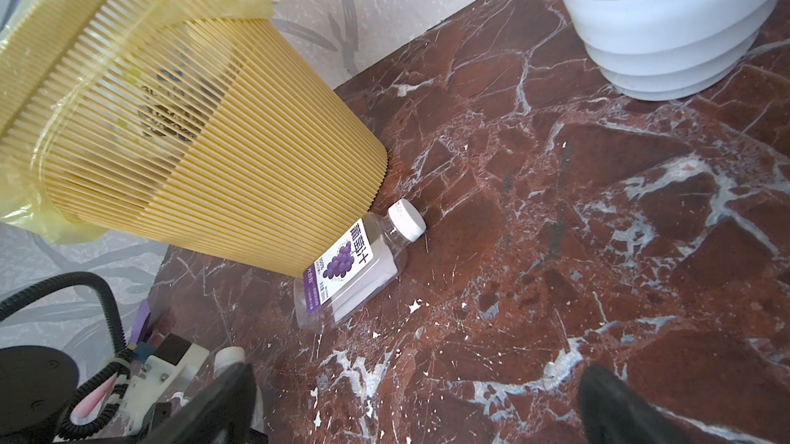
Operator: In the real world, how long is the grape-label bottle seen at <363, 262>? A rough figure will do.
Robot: Around 16 cm, longest side.
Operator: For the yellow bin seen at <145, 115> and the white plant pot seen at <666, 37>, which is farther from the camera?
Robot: The yellow bin lies farther out.
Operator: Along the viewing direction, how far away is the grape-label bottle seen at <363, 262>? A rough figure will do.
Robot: It's about 32 cm away.
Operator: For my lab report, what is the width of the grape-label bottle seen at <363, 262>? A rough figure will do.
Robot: 7 cm or so.
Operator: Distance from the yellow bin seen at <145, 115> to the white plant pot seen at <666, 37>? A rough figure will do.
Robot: approx 35 cm
